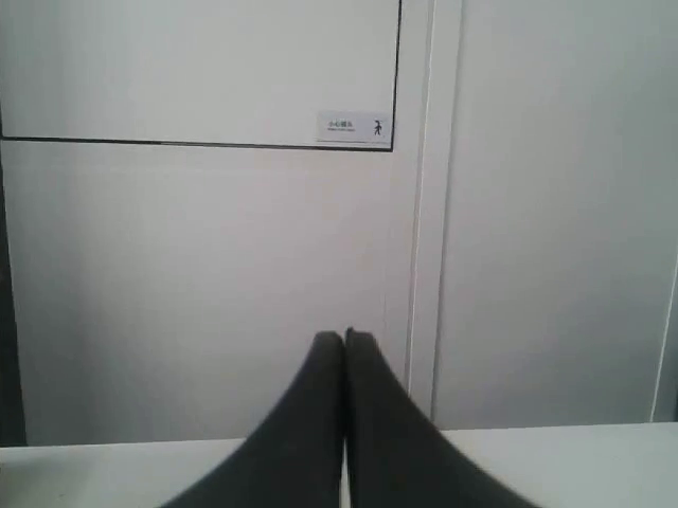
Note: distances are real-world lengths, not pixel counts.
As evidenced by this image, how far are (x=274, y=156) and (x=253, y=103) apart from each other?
4.31 inches

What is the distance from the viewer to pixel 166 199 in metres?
1.043

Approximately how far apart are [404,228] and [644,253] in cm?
54.5

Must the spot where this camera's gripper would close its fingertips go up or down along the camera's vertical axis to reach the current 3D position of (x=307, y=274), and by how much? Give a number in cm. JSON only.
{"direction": "down", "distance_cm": 6.1}

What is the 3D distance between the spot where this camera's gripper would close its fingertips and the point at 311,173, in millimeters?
951

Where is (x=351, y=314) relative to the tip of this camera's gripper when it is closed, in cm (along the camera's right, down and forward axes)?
(2.8, 15.1, 100.7)

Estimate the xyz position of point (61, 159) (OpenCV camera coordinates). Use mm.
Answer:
(-530, -137, 1012)

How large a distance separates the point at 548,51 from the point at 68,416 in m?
1.248

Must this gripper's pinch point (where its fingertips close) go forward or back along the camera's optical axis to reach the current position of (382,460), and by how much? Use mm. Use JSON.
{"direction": "back", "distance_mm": 51}

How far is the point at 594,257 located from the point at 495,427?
44.8 centimetres

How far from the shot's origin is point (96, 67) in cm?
98.7

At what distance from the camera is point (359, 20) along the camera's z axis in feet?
3.308

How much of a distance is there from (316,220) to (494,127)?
41.2 centimetres

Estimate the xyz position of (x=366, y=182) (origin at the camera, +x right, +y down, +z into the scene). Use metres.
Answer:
(0.059, -0.099, 1.070)

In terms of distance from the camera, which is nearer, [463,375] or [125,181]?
[125,181]

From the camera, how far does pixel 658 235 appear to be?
1.158 metres

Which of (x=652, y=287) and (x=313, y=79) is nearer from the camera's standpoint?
(x=313, y=79)

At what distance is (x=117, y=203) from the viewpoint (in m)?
1.036

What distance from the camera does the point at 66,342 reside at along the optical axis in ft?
3.554

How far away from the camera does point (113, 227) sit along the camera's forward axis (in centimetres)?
104.5

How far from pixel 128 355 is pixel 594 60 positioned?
1133mm

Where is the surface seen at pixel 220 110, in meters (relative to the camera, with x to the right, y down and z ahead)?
(-0.227, -0.234, 1.019)

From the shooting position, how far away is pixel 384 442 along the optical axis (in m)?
0.074

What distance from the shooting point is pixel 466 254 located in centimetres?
112.5
